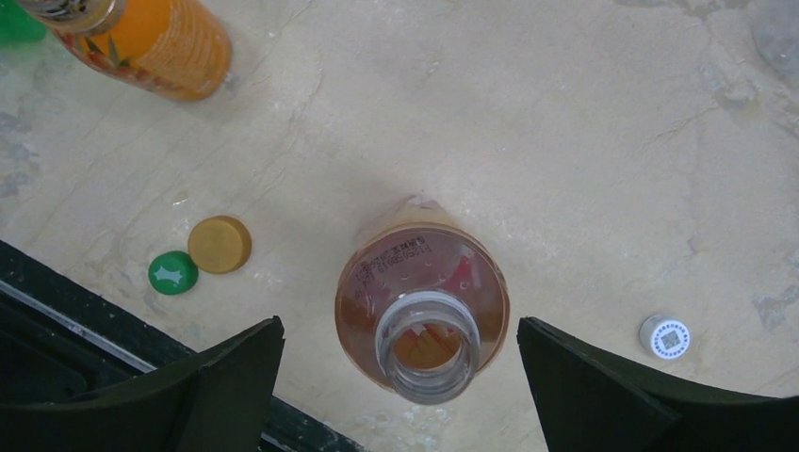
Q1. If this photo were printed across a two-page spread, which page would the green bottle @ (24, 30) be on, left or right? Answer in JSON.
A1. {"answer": "left"}

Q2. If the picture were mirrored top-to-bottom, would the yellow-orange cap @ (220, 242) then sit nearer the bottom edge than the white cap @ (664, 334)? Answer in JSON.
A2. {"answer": "yes"}

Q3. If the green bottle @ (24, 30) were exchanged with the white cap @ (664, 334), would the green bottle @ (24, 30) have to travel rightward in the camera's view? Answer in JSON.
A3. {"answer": "yes"}

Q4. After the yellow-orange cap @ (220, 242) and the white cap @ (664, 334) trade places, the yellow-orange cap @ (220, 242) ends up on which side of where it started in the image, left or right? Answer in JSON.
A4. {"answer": "right"}

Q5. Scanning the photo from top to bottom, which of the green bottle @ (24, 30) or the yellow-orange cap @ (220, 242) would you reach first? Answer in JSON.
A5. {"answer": "the green bottle"}

